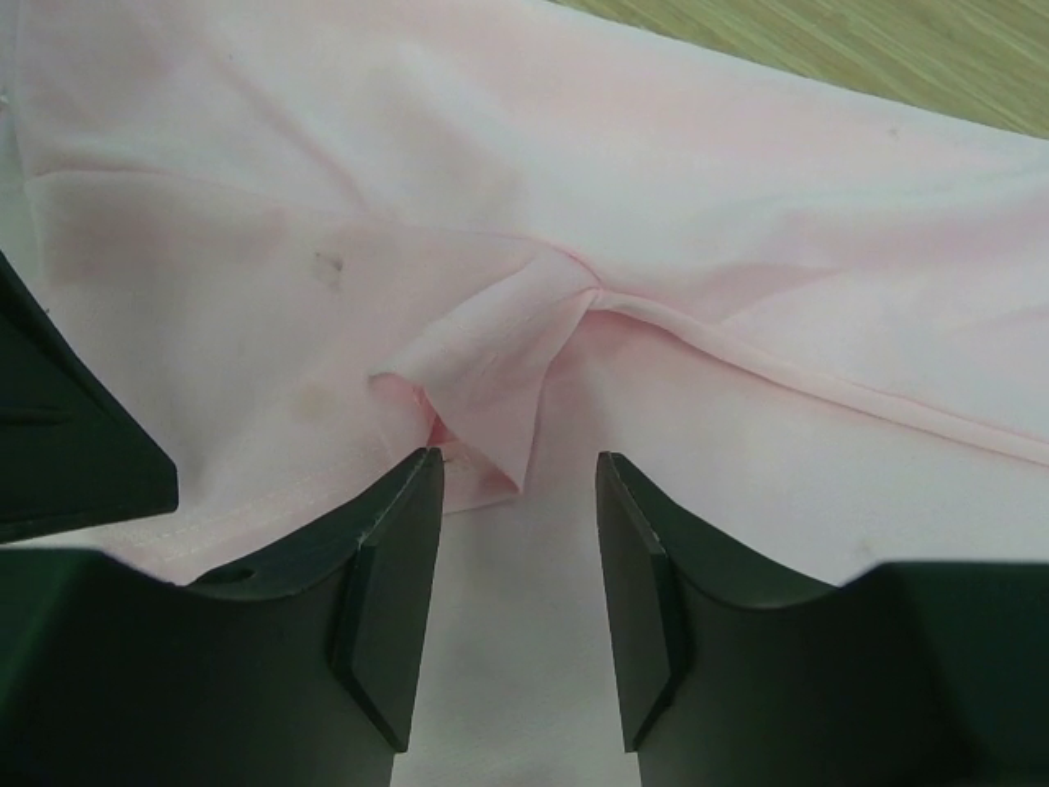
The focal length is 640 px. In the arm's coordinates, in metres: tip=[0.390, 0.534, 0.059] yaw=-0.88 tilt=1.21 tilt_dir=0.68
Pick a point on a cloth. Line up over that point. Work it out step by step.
Cloth: pixel (530, 236)
Where the gripper would land: (512, 494)
Gap right in the picture ≈ 0.005 m
Gap up in the picture ≈ 0.078 m
Picture right, in the arm's axes = (cos(yaw), sin(yaw)) = (cos(-0.88), sin(-0.88)) = (0.637, -0.771)
Picture up, in the arm's axes = (-sin(yaw), cos(yaw)) = (0.771, 0.637)
Move = gap right × picture right + gap up × picture up = 0.005 × (0.637, -0.771) + 0.078 × (0.771, 0.637) = (0.063, 0.046) m
New position = tip + move = (0.390, 0.534) + (0.063, 0.046) = (0.453, 0.580) m
Length of the move = √(0.063² + 0.046²) = 0.078 m
Lined up before moving (within 0.02 m)? 0.078 ≥ 0.02, so no
